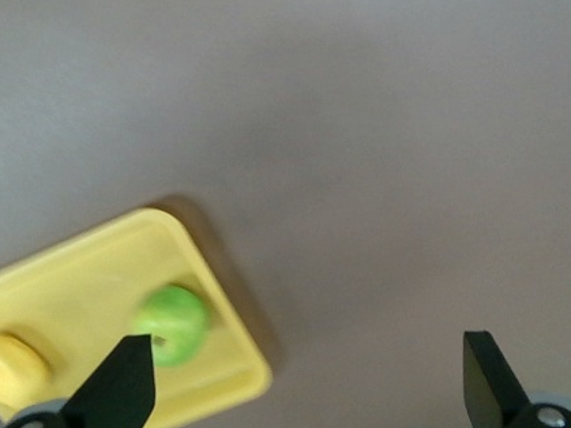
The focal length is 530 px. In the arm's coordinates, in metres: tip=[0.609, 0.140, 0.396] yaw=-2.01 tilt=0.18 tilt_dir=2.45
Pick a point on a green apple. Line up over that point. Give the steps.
Green apple: pixel (172, 315)
Spot straight below the gripper: (346, 97)
Offset right in the image ~ -0.182 m
Offset up in the image ~ -0.218 m
Image right, in the arm's axes = (cos(yaw), sin(yaw)) = (cos(-2.01), sin(-2.01)) = (-0.425, -0.905)
Image up, in the arm's axes = (-sin(yaw), cos(yaw)) = (0.905, -0.425)
Move = offset right * image right + offset up * image up = -0.182 * (-0.425, -0.905) + (-0.218) * (0.905, -0.425) = (-0.120, 0.257) m
Target = tip + move = (0.609, 0.140) + (-0.120, 0.257) = (0.489, 0.397) m
Distance to move = sqrt((-0.120)**2 + 0.257**2) = 0.284 m
Lined up already (within 0.02 m)? 0.284 >= 0.02, so no
